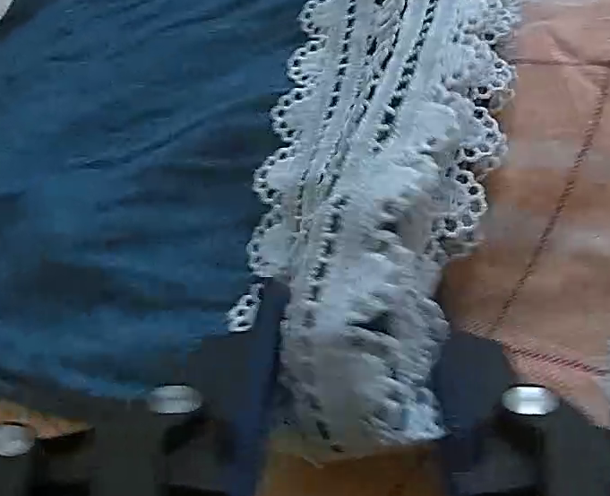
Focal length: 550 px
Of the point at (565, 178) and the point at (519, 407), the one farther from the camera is the point at (565, 178).
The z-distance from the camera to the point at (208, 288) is 14.5 cm.
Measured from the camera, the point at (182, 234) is 15.8 cm away.
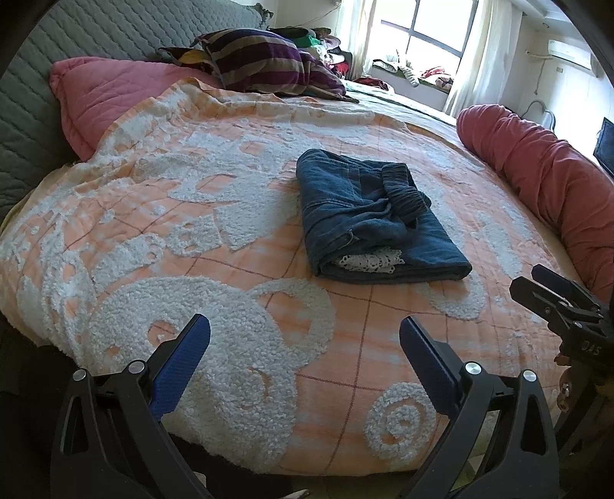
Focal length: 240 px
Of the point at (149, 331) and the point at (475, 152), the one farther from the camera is the point at (475, 152).
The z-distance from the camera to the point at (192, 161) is 32.6 cm.
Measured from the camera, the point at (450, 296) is 21.0 cm away.
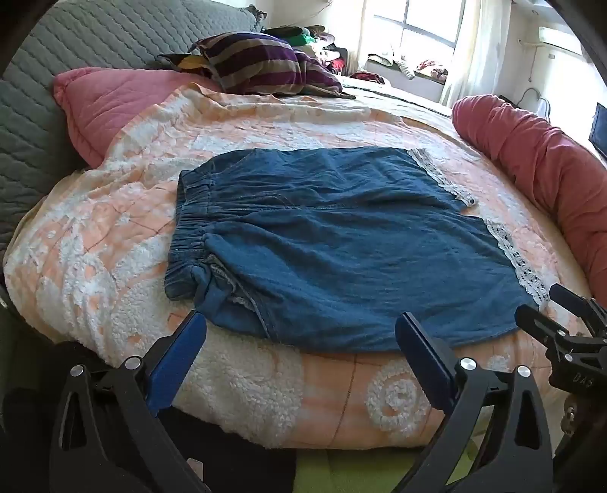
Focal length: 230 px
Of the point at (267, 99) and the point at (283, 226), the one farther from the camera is the point at (267, 99).
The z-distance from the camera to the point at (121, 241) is 21.7 cm.
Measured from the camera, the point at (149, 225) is 24.1 cm away.
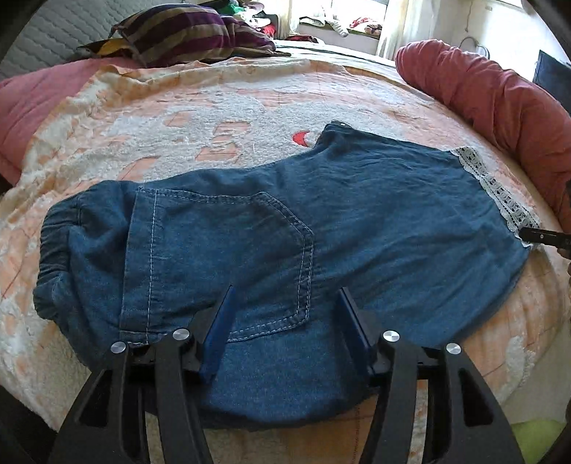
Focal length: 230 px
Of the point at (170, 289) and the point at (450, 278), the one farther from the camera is the point at (450, 278).
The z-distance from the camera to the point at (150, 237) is 11.5 cm.
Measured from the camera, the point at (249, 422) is 7.1 cm away.
